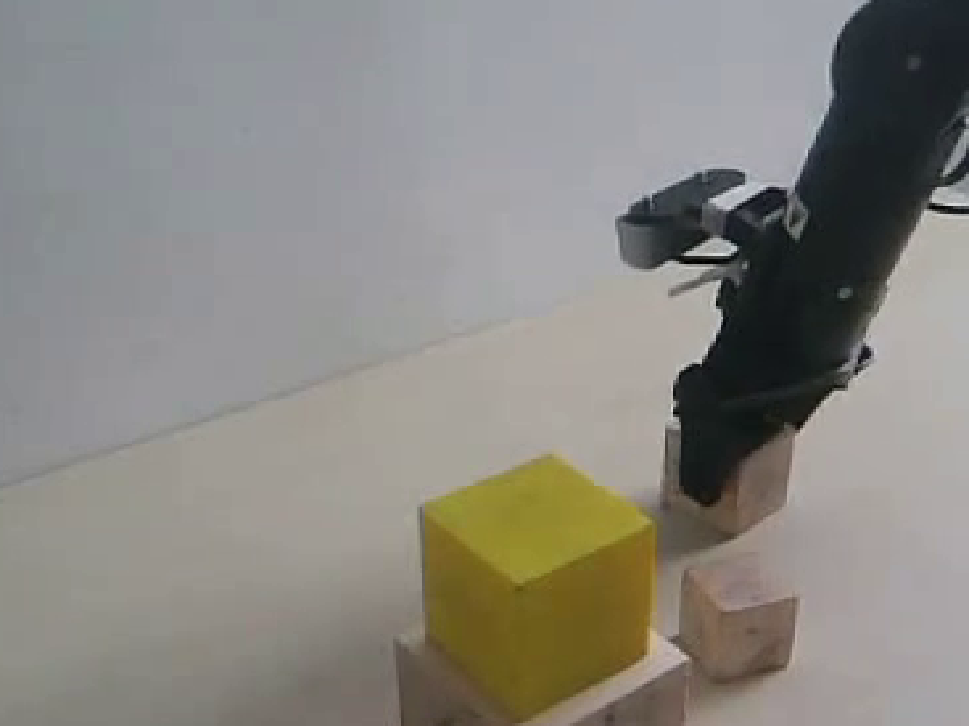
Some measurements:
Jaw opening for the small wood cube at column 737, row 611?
From the image, the width of the small wood cube at column 737, row 611 is estimated at 53mm.
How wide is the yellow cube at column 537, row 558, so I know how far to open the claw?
In reality, the yellow cube at column 537, row 558 is 89mm wide.
